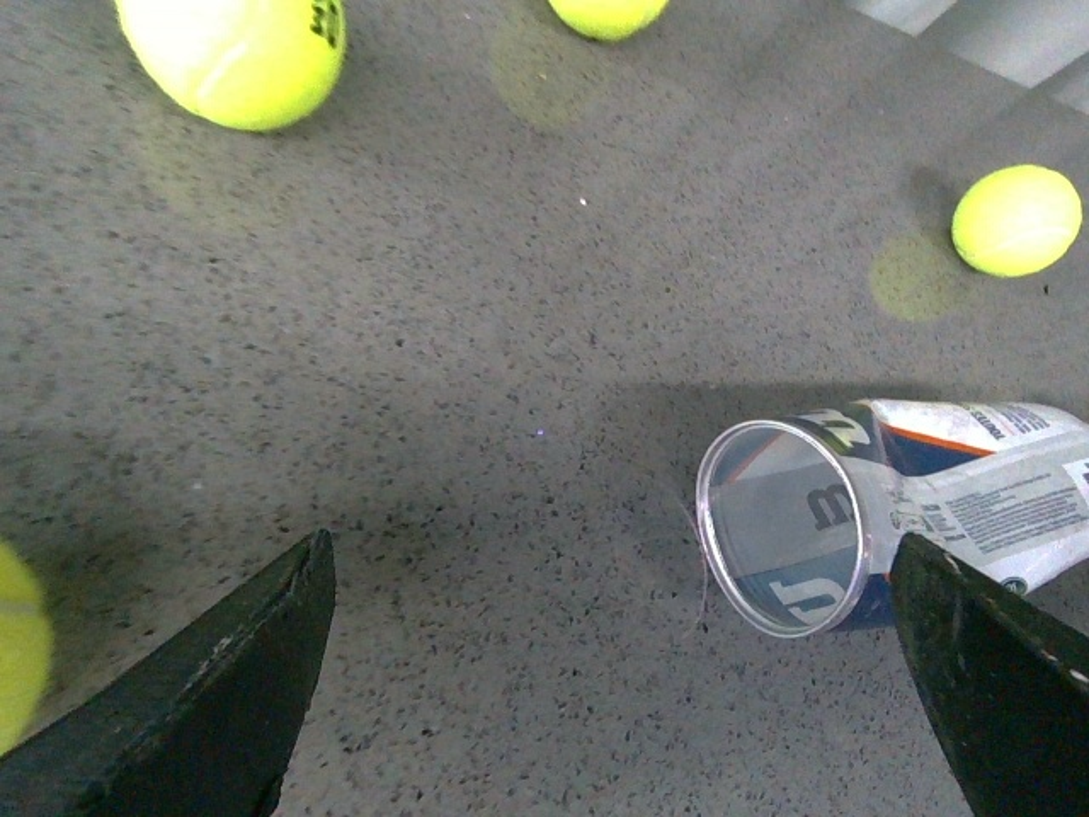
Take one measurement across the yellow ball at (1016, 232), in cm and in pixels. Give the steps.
Real span ~ 6.7 cm
Edge pixels: (1016, 165), (1016, 276)
Span in pixels = 276 - 165 = 111 px
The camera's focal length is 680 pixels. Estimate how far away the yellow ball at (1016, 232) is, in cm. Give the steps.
Depth = focal length * real span / span in pixels = 680 * 6.7 / 111 = 41.0 cm
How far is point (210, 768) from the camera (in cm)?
7.0
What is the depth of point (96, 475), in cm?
18.6
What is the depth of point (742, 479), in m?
0.274
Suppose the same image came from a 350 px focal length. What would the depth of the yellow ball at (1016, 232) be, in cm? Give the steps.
Depth = focal length * real span / span in pixels = 350 * 6.7 / 111 = 21.1 cm
